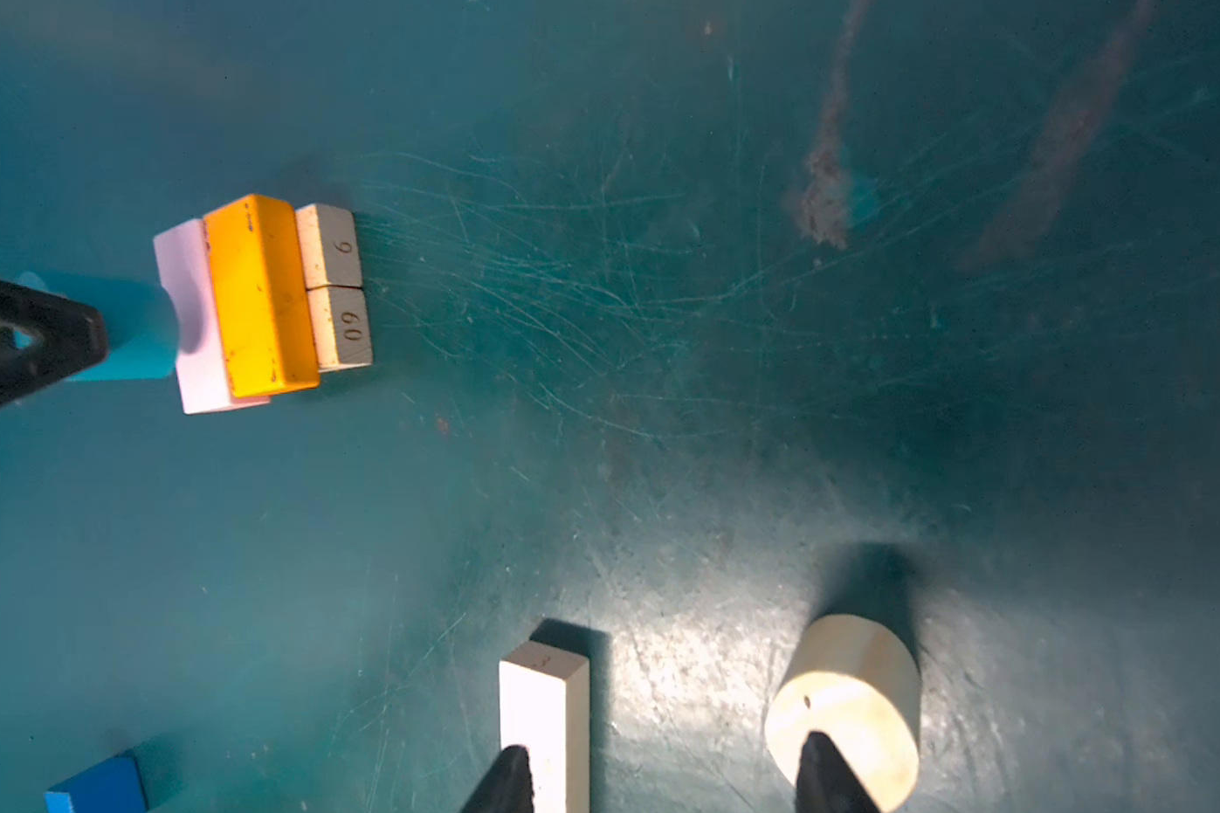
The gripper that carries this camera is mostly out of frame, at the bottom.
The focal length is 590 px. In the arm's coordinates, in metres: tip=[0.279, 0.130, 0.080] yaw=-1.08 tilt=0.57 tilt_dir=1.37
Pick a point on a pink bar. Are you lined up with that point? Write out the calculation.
Pink bar: pixel (181, 244)
Spot straight below the gripper: (761, 609)
Error right in the image ≈ -0.198 m
Error up in the image ≈ 0.099 m
Image right, in the arm's axes = (cos(yaw), sin(yaw)) = (cos(-1.08), sin(-1.08)) = (0.471, -0.882)
Image up, in the arm's axes = (-sin(yaw), cos(yaw)) = (0.882, 0.471)
Move = error right × image right + error up × image up = -0.198 × (0.471, -0.882) + 0.099 × (0.882, 0.471) = (-0.006, 0.221) m
Target = tip + move = (0.279, 0.130) + (-0.006, 0.221) = (0.273, 0.351) m
Length of the move = √((-0.006)² + 0.221²) = 0.221 m
Lined up (within 0.02 m)? 0.221 ≥ 0.02, so no
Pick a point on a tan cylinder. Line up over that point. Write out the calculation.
Tan cylinder: pixel (850, 692)
Spot straight below the gripper: (761, 609)
Error right in the image ≈ 0.026 m
Error up in the image ≈ 0.000 m
Image right, in the arm's axes = (cos(yaw), sin(yaw)) = (cos(-1.08), sin(-1.08)) = (0.471, -0.882)
Image up, in the arm's axes = (-sin(yaw), cos(yaw)) = (0.882, 0.471)
Move = error right × image right + error up × image up = 0.026 × (0.471, -0.882) + 0.000 × (0.882, 0.471) = (0.012, -0.023) m
Target = tip + move = (0.279, 0.130) + (0.012, -0.023) = (0.291, 0.107) m
Length of the move = √(0.012² + (-0.023)²) = 0.026 m
Lined up already (within 0.02 m)? 0.026 ≥ 0.02, so no
